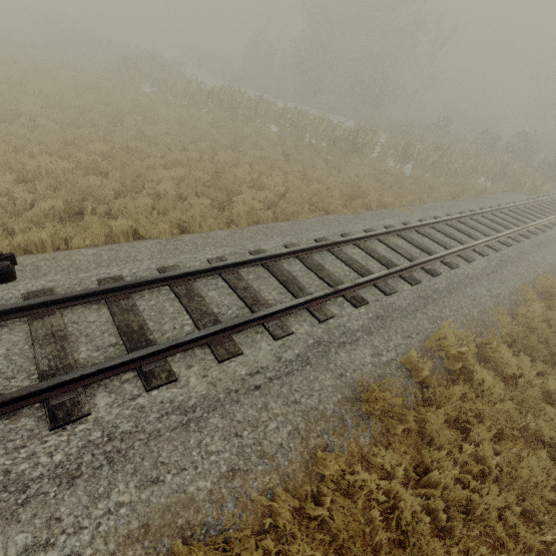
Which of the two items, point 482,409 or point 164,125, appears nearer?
point 482,409

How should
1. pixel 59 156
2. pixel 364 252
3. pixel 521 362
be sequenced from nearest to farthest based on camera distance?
pixel 521 362 < pixel 364 252 < pixel 59 156

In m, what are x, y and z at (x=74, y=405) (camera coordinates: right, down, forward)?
(-2.37, 1.49, 3.69)

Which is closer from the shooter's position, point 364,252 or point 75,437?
point 75,437

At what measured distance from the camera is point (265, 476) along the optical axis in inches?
149

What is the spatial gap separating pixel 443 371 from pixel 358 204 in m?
7.35

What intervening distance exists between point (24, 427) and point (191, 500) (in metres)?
1.98

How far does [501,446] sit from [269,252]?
5.61 m

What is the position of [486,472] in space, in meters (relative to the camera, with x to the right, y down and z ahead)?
(3.08, 2.87, 4.64)

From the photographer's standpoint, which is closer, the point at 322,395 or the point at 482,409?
the point at 322,395

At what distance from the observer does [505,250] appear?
36.2 feet

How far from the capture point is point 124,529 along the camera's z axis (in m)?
3.05

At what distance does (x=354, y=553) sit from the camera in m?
3.68

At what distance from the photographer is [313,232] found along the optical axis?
9.31 metres

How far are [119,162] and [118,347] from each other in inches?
328

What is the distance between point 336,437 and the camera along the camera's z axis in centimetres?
443

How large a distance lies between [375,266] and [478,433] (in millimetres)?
4198

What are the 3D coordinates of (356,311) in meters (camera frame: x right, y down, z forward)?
(1.58, 0.69, 6.39)

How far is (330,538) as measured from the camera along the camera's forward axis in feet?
12.4

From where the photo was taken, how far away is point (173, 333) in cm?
494

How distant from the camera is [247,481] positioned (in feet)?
12.1

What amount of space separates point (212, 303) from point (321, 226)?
521cm

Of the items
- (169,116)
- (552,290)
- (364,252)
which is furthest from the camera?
(169,116)
